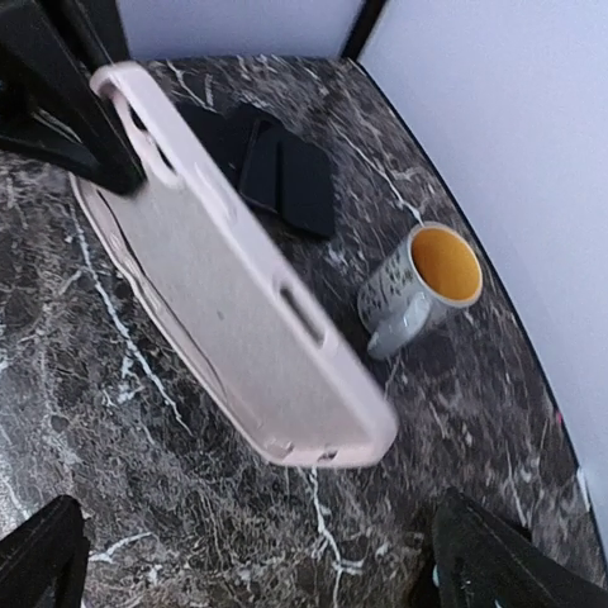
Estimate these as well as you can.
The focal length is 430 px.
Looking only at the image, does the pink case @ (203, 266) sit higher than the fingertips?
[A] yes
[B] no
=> A
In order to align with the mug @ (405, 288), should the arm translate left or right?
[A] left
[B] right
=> B
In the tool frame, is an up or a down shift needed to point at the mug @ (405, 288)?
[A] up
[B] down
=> B
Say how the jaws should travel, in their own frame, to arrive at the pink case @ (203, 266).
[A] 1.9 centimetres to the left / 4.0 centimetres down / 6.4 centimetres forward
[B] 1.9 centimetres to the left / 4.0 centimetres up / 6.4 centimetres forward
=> B
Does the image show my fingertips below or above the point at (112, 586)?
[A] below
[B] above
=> B
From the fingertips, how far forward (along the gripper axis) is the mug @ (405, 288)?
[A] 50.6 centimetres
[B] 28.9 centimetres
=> B
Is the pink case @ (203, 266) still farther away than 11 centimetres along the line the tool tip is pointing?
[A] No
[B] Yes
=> A
